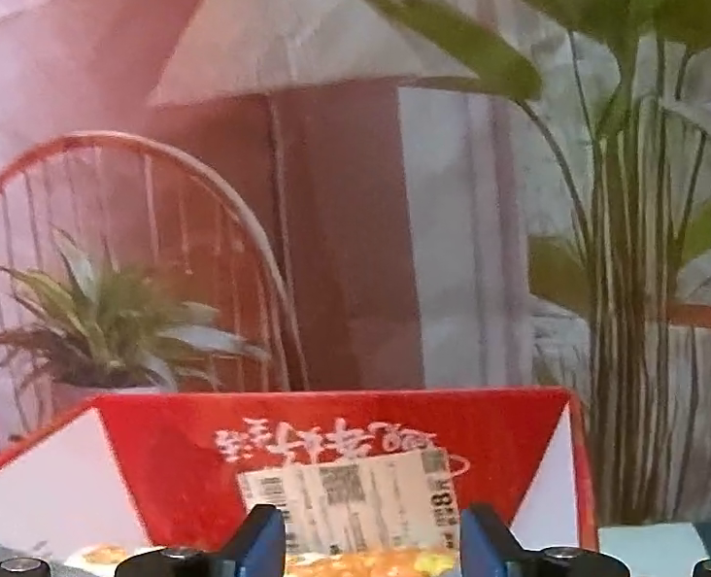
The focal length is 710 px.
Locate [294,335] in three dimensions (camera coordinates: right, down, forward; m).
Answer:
(-0.055, 0.042, 0.652)

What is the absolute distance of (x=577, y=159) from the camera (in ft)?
1.818

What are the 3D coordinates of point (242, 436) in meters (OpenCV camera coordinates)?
(-0.070, 0.090, 0.439)

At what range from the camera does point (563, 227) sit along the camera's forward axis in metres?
0.569

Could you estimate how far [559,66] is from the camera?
54.3cm

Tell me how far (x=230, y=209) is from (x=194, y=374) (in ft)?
0.545

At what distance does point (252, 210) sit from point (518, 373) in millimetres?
271

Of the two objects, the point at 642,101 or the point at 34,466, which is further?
the point at 642,101

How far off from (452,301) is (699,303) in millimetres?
208

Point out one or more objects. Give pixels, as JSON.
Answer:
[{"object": "red box", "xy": [532, 448]}]

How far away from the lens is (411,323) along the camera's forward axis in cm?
62.2

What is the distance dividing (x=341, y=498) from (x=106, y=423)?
16.7 cm

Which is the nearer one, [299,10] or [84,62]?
[299,10]

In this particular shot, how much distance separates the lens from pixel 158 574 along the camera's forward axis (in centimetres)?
8.6

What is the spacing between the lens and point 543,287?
0.585 m

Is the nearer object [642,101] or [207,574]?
[207,574]

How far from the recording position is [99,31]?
644mm

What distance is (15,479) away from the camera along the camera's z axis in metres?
0.375
